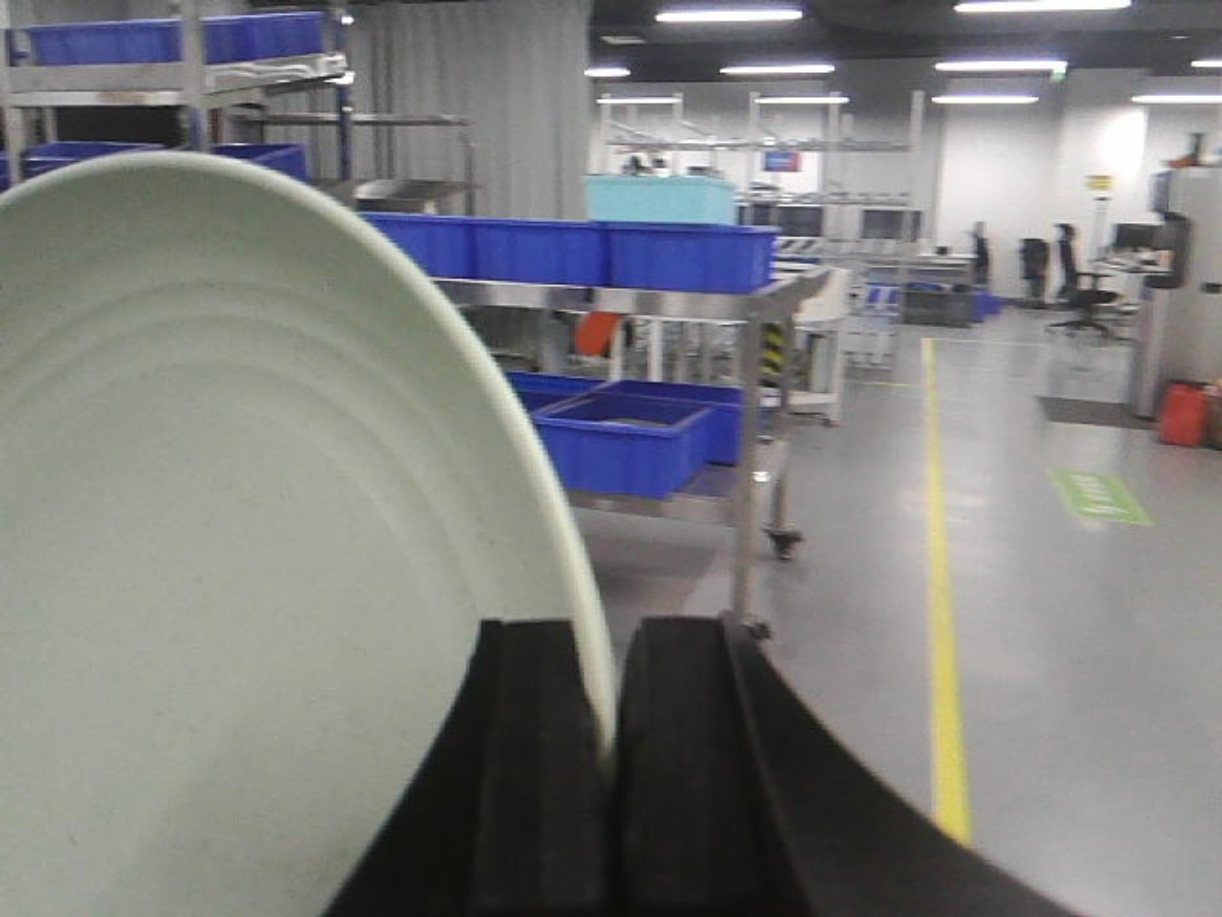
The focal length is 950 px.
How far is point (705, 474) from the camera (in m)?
2.426
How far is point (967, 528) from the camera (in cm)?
306.2
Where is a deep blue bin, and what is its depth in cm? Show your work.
Pixel: (655, 256)
Edges: (610, 255), (771, 261)
Size in the image = √((771 − 610)² + (261 − 255)²) = 161 px
Actual size ≈ 37.5 cm
Distance from the camera = focal length × actual size / size in the image = 950 × 37.5 / 161 = 221.3 cm
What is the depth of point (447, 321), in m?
0.144
